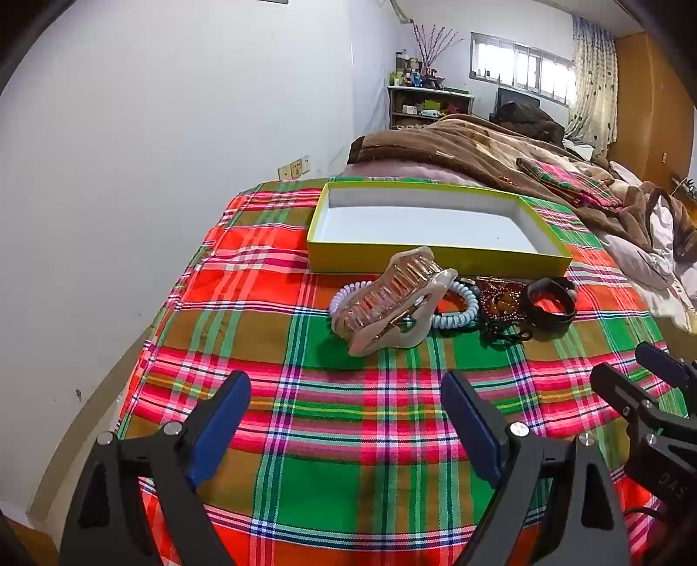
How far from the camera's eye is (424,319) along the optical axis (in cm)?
18.7

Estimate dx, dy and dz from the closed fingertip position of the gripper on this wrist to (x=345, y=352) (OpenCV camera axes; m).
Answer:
(0.001, 0.002, 0.055)

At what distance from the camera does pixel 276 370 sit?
176 mm

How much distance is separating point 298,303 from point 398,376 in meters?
0.10

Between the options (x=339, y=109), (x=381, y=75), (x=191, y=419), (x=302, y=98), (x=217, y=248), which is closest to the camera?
(x=191, y=419)

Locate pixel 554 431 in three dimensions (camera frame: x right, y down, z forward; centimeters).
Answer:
(14.0, 8.8, 12.1)

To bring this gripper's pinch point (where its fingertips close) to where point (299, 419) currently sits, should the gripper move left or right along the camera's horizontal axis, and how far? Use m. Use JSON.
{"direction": "left", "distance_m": 0.027}

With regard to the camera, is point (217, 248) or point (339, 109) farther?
point (339, 109)

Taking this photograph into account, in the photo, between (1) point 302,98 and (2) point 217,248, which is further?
(1) point 302,98

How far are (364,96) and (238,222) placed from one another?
70.95 inches

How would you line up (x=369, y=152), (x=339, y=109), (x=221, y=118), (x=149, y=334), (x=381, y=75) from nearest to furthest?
(x=149, y=334), (x=369, y=152), (x=221, y=118), (x=339, y=109), (x=381, y=75)

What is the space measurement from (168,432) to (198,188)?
3.141ft

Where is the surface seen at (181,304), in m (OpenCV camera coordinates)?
(-0.154, 0.005, 0.222)

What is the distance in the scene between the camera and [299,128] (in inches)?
43.95

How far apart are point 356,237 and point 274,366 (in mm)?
166

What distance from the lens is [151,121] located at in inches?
19.90

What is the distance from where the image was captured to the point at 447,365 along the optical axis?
0.566 feet

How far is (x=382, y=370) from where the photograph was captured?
173 mm

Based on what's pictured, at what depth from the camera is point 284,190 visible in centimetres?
39.4

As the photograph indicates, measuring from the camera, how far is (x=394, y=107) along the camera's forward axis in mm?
1908

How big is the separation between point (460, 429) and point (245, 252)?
0.26 meters

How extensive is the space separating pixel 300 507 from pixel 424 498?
0.219 feet

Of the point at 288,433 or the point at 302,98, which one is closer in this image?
the point at 288,433

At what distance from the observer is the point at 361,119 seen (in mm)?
1577

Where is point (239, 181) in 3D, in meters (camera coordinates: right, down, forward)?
(-0.418, -0.472, 0.942)

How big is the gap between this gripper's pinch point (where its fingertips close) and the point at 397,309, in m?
0.05

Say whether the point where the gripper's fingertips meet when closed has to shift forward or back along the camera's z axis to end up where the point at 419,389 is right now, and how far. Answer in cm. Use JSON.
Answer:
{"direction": "forward", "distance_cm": 3.1}
